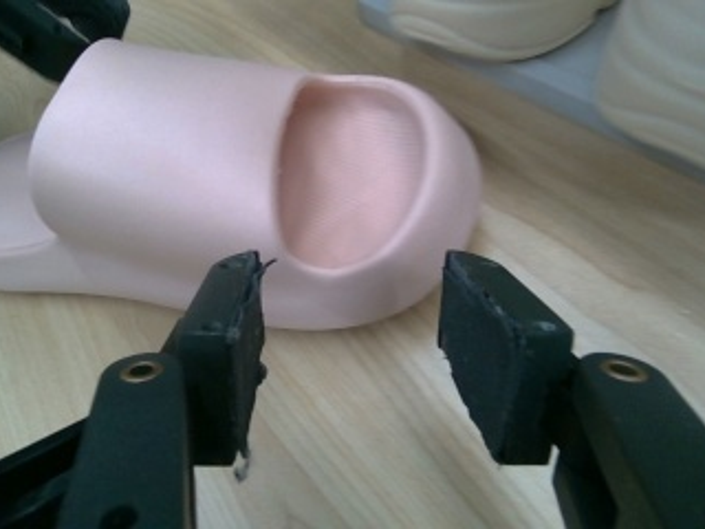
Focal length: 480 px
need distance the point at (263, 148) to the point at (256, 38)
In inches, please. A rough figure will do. 6 in.
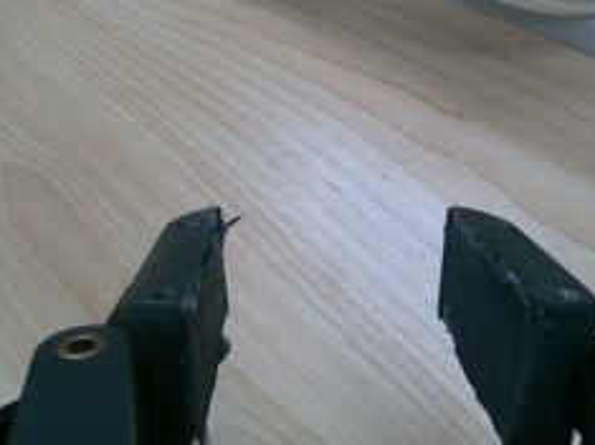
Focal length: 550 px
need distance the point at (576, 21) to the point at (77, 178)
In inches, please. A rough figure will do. 8 in.
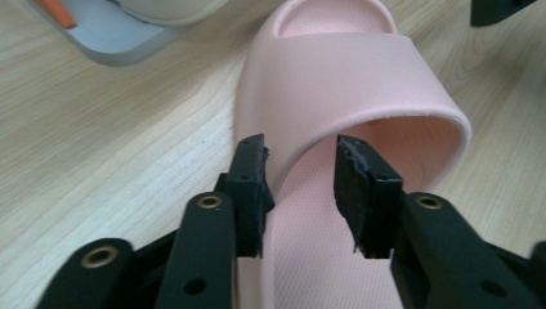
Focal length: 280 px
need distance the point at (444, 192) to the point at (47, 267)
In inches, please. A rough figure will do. 9 in.
